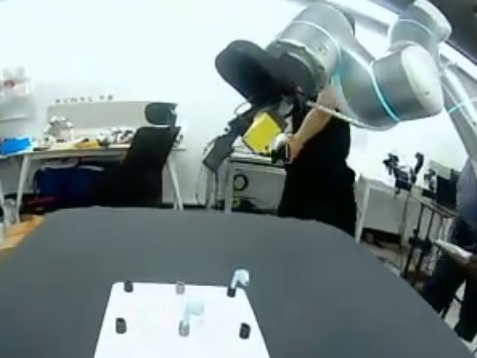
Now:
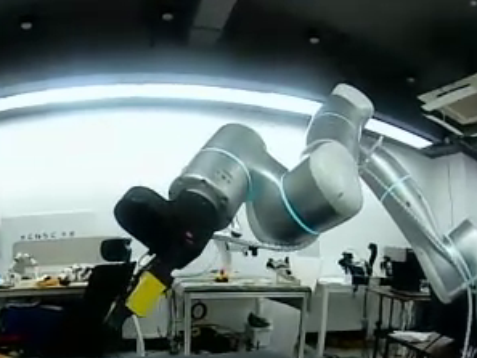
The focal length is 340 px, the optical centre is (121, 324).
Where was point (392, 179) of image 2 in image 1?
[462, 97]
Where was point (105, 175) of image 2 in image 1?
[147, 42]
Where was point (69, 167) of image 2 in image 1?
[109, 33]
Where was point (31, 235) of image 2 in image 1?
[67, 98]
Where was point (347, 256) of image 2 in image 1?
[393, 158]
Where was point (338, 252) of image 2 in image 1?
[384, 152]
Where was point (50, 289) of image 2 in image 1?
[89, 150]
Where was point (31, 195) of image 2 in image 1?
[67, 59]
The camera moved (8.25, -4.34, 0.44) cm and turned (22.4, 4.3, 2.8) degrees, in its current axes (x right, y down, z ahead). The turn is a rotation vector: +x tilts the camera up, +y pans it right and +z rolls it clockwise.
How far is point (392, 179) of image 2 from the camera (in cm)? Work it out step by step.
Match in image 1: (462, 97)
Lens distortion: too large to triangulate
Depth ≈ 46.3 cm
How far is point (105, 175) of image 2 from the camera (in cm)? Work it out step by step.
Match in image 1: (147, 42)
Lens distortion: too large to triangulate
Depth ≈ 295.4 cm
